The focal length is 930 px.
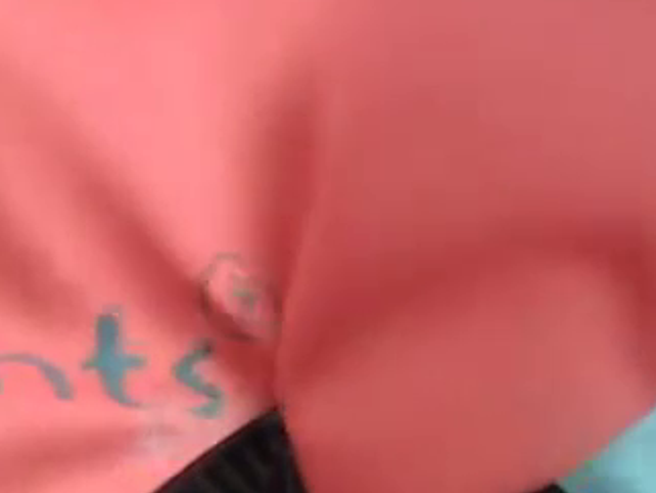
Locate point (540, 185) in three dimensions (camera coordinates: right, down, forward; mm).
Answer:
(26, -7, 110)

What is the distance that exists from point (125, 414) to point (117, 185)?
0.122 feet

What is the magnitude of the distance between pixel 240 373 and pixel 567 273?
0.160 feet

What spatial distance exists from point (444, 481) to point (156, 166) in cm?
5.4

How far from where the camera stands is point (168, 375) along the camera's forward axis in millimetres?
135

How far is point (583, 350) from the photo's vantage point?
0.389ft

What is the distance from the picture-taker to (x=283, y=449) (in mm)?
123

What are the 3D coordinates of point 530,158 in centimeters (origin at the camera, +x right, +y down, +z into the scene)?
(2.4, -1.1, 10.9)

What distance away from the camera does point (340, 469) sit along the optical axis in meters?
0.122

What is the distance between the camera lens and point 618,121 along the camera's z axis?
10.6cm

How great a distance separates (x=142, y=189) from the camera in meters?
0.122

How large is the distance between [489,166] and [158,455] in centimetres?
6.8

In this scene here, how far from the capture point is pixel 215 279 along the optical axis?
127mm

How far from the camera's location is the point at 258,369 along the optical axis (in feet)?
0.436

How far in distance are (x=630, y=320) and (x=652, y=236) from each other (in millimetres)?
13

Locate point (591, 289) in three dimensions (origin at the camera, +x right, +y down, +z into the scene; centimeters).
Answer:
(3.3, 0.5, 11.5)

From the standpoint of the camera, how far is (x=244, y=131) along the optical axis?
116mm

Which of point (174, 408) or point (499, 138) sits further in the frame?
point (174, 408)

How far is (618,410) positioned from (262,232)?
0.054 metres
